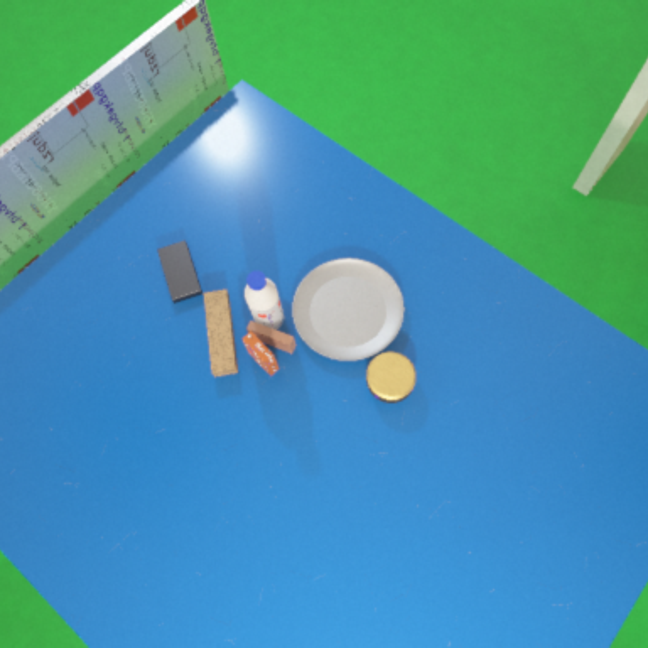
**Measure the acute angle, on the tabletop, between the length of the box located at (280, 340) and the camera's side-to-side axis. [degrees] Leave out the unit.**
23

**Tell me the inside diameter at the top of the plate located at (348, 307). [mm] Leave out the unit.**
200

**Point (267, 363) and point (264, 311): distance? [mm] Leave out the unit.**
88

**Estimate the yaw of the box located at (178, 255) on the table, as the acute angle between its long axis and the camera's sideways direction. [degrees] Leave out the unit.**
70

